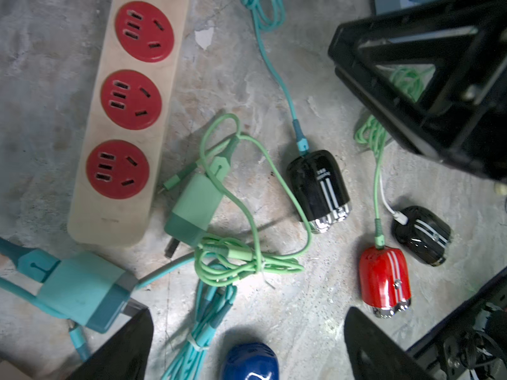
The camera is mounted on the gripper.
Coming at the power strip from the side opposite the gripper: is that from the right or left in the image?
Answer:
left
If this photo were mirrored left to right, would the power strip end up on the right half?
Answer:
yes
